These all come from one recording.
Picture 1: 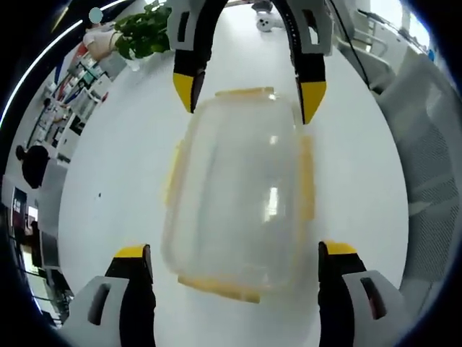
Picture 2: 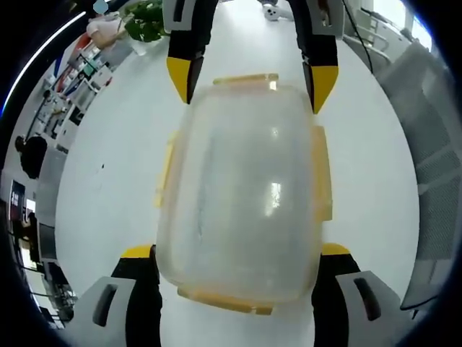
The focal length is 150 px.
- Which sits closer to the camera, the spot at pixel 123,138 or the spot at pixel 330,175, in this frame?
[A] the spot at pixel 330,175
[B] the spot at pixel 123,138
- A
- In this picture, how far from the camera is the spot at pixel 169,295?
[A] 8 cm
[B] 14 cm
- B
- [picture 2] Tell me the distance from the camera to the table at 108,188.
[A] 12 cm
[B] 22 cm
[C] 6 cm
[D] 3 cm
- B
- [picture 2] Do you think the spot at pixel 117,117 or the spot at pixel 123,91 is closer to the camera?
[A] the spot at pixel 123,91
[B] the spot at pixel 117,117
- B
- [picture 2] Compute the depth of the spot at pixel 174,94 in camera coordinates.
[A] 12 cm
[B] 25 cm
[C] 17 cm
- B
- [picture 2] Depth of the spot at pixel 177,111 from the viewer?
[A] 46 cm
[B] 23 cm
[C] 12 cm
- B
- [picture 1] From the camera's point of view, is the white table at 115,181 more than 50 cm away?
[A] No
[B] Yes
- A
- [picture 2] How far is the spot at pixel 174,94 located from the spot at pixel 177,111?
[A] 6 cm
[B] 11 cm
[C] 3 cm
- A
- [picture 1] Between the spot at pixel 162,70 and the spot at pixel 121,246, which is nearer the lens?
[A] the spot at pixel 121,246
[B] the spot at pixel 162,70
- A
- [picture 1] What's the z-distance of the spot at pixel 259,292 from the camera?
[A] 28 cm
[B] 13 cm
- B
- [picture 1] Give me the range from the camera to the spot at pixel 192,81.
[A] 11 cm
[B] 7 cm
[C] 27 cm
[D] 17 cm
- A
